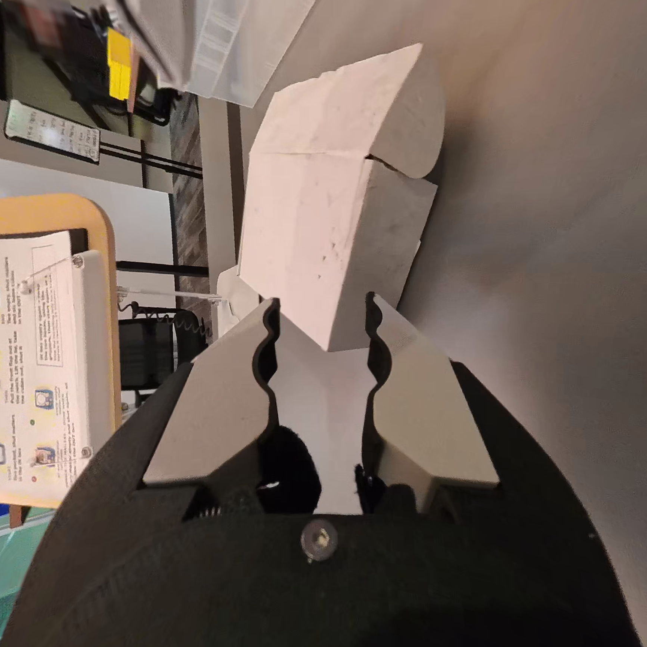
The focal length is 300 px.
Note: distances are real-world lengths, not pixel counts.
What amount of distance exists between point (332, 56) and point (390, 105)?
16.6 centimetres

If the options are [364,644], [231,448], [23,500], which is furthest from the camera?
[23,500]

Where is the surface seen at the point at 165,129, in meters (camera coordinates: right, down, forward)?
(-2.442, -2.982, 4.709)

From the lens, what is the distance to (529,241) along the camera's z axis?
0.460 feet

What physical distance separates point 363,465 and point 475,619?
0.197 meters

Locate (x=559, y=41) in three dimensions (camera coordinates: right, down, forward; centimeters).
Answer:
(9.9, -11.8, 13.0)

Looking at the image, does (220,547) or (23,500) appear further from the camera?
(23,500)

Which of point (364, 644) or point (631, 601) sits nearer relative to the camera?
point (364, 644)

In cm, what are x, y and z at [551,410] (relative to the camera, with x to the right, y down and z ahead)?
(10.1, 3.9, 13.4)

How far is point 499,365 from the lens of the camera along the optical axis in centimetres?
15.2

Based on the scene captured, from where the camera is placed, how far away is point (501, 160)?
5.88 inches

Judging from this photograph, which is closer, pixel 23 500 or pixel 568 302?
pixel 568 302

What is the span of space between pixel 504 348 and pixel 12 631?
174 millimetres

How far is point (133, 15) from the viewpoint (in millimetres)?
99

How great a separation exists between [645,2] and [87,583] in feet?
0.737

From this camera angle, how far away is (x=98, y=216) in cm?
31.1

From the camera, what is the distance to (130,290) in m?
0.343

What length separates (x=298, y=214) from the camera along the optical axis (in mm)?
193

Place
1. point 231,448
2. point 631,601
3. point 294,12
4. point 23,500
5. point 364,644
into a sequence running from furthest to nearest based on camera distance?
1. point 23,500
2. point 294,12
3. point 631,601
4. point 231,448
5. point 364,644

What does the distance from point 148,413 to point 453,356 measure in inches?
6.00

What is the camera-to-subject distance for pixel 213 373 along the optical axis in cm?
8.8

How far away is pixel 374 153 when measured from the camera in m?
0.143

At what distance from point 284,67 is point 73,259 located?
0.929 feet
